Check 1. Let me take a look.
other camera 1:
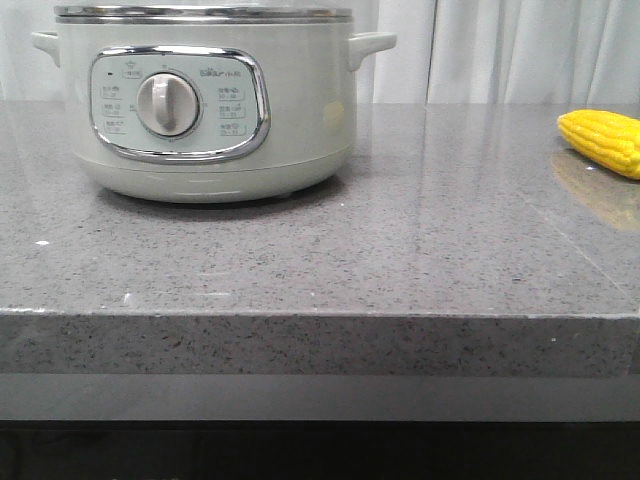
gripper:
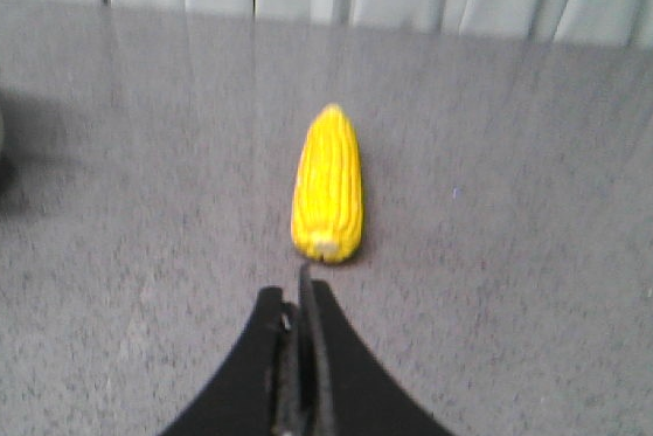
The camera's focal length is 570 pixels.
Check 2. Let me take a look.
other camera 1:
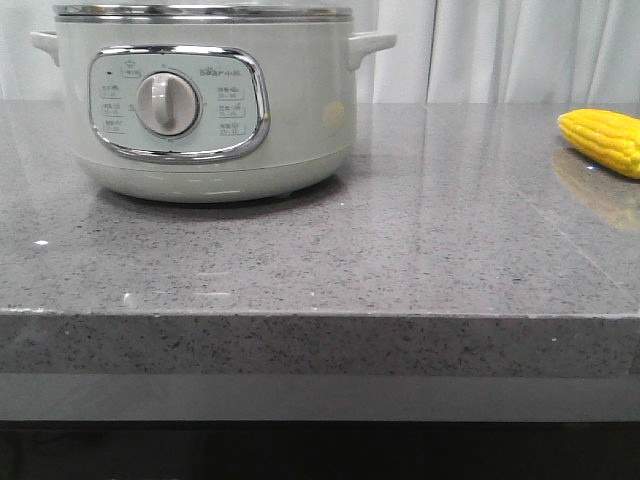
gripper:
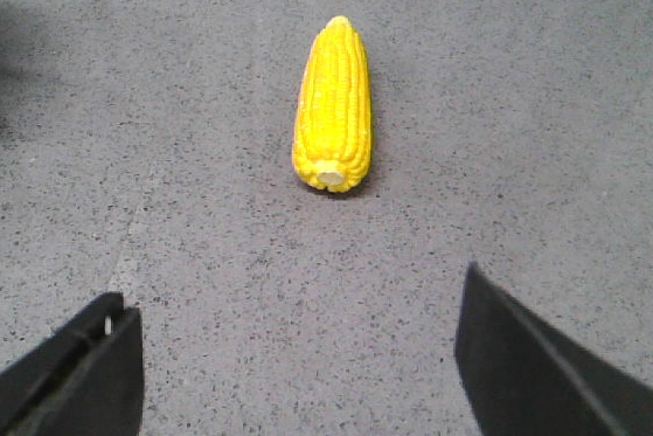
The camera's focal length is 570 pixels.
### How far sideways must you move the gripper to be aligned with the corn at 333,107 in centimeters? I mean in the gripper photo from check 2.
right by 3 cm

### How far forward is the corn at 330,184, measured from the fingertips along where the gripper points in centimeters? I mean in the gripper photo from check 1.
roughly 29 cm

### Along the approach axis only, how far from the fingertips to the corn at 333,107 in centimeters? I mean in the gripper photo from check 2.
roughly 27 cm

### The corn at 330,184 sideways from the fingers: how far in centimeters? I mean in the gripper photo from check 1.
right by 3 cm

